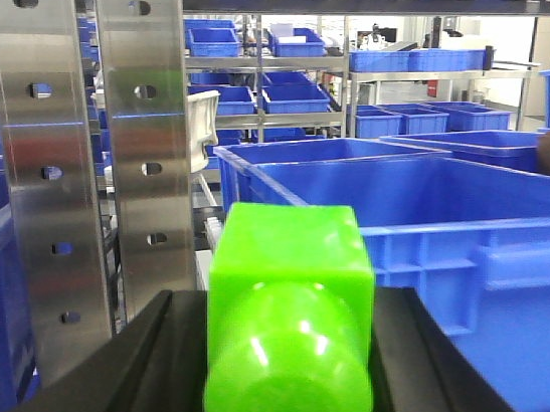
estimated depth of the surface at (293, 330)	3.2 inches
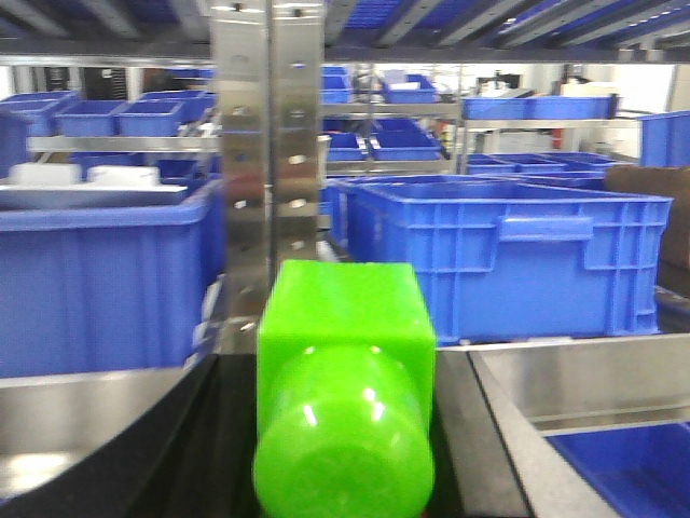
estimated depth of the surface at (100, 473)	2.8 inches
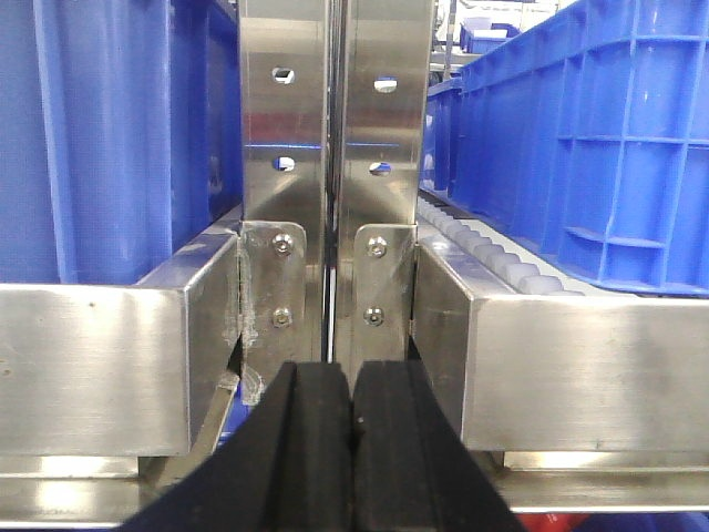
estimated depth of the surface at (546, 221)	14.2 inches
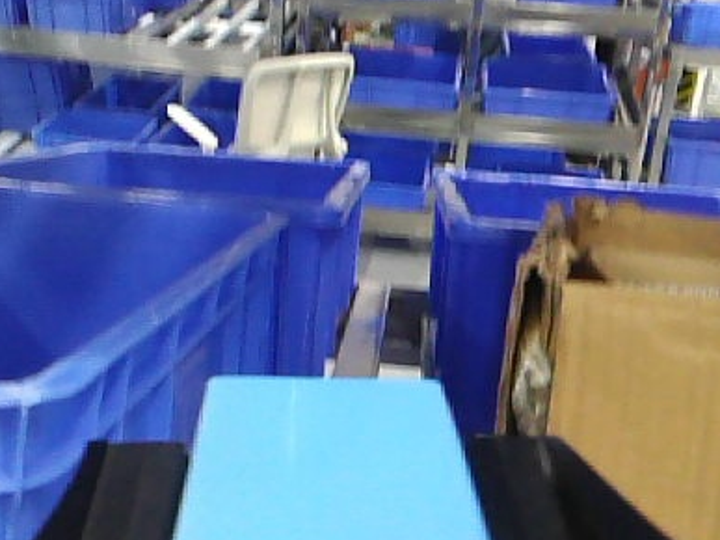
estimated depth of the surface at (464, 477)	4.0 inches
